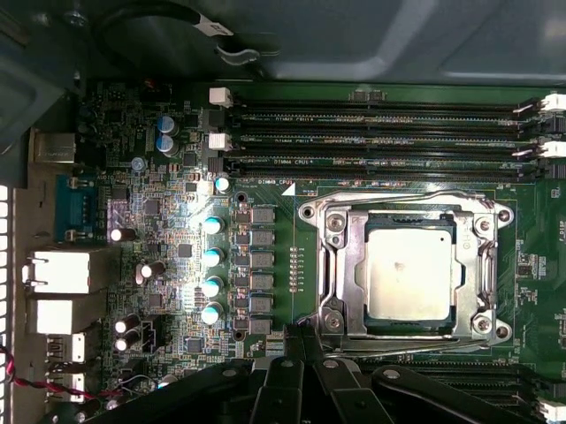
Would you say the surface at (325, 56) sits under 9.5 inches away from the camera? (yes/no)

yes

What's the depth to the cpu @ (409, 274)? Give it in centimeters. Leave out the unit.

16.0

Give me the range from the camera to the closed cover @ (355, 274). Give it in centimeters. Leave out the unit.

16.2

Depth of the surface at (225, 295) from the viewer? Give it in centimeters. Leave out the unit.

16.9

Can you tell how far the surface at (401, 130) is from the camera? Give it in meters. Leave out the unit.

0.166

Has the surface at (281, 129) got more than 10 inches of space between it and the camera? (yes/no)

no

